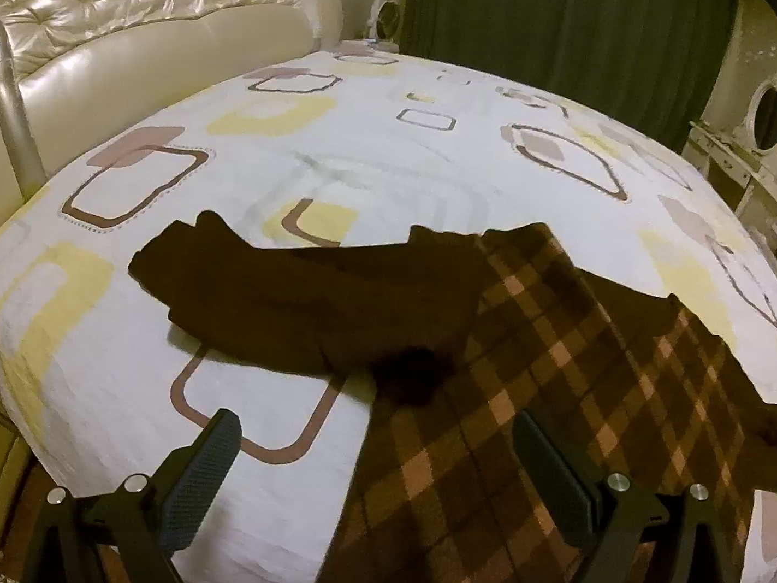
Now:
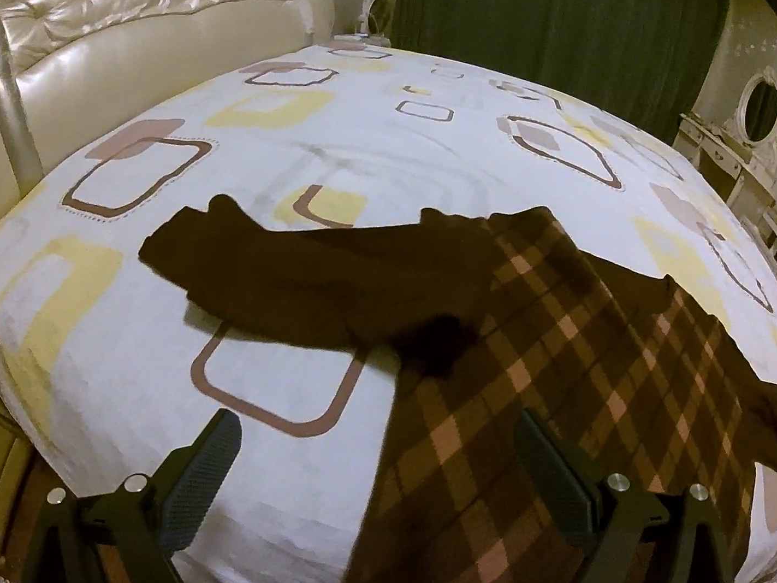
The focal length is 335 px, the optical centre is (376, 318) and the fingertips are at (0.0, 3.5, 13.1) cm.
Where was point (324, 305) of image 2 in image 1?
[303, 328]
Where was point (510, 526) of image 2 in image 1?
[478, 566]
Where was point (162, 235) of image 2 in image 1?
[152, 250]
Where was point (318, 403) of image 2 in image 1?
[290, 430]
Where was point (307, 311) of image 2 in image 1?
[291, 331]
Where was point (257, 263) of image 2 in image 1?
[242, 280]
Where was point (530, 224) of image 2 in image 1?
[526, 241]
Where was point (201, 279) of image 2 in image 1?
[186, 296]
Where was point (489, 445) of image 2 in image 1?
[464, 479]
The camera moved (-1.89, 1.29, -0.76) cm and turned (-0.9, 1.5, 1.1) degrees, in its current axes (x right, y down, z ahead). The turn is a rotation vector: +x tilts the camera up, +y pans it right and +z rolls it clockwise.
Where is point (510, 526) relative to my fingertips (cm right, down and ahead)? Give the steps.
Same point in image 1: (478, 566)
Lens distortion: significant, but it mostly cancels in the depth
Corrected for the turn = (478, 566) rotated by (0.9, -1.5, -1.1) degrees = (472, 554)
Parallax in x = 472 - 510 = -38 px
Pixels from centre = 472 - 376 = 96 px
Depth = (focal length * move right - pixels from centre * move ahead) / parallax = (335 * (-1.89) - 96 * (-0.76)) / (-38) = (-633.15 - (-72.96)) / (-38) = -560.19 / (-38) = 14.7 cm
Right of the camera ≈ 7.3 cm
Down from the camera ≈ 11.4 cm
Offset = (right, down, depth) - fingertips = (7.3, 11.4, 14.7) - (0.0, 3.5, 13.1) = (7.3, 7.9, 1.6) cm
Would closing now pinch that exact spot? no
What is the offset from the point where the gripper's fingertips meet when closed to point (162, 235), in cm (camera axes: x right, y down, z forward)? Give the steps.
Same point in image 1: (152, 250)
Lens distortion: too large to triangulate
Depth ≈ 25.8 cm
Right of the camera ≈ -19.8 cm
Down from the camera ≈ -7.7 cm
Offset = (right, down, depth) - fingertips = (-19.8, -7.7, 25.8) - (0.0, 3.5, 13.1) = (-19.8, -11.2, 12.7) cm
Would closing now pinch that exact spot? no
